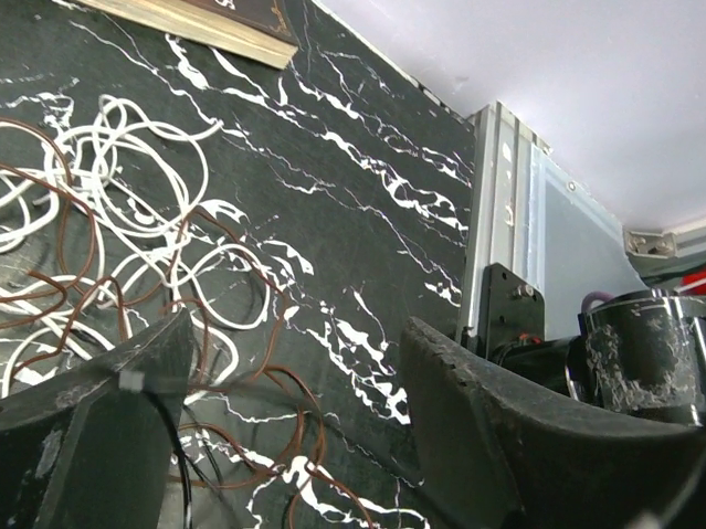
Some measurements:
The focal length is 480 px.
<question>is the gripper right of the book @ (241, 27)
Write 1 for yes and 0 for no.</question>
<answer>1</answer>
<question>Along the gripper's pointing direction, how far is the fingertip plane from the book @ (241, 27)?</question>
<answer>Approximately 22.6 cm</answer>
